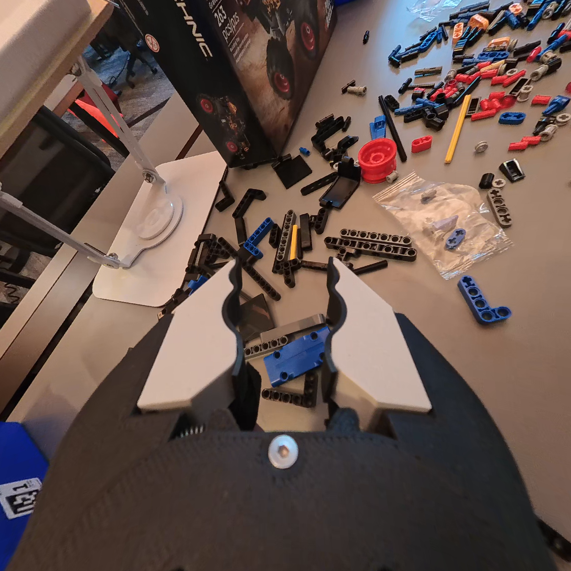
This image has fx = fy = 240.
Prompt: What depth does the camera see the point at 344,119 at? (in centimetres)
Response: about 26.6 cm

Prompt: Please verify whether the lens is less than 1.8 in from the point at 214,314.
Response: nope

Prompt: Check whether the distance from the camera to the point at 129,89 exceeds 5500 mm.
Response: nope

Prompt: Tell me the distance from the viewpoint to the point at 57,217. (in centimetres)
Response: about 104.1 cm

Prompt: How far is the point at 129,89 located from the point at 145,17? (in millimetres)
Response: about 4079 mm

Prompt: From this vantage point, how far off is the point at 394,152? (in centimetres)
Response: about 19.9 cm

